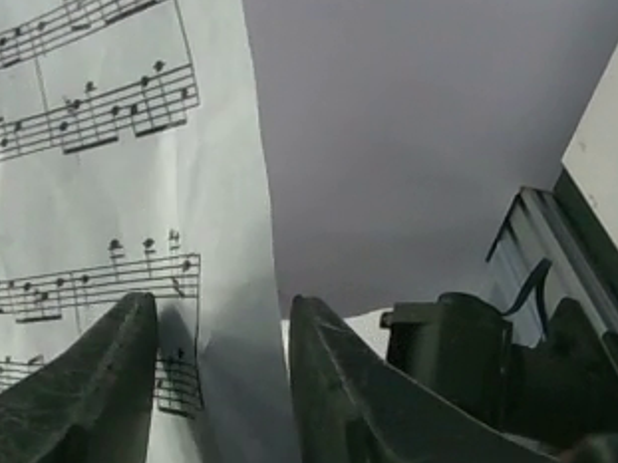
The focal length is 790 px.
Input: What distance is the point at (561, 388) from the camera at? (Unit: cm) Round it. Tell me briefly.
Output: From the lens, the point at (561, 388) is about 55 centimetres away.
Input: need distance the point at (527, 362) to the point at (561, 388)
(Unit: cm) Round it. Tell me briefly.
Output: The Euclidean distance from the point at (527, 362) to the point at (561, 388) measures 3 centimetres.
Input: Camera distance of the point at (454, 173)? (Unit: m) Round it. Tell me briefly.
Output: The point at (454, 173) sits 0.81 metres from the camera.
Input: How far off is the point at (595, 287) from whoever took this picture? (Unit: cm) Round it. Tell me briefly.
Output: The camera sees the point at (595, 287) at a depth of 64 centimetres.
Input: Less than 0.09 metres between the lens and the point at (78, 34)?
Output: no
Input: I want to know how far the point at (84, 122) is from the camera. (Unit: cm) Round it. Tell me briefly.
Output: The point at (84, 122) is at a depth of 14 centimetres.
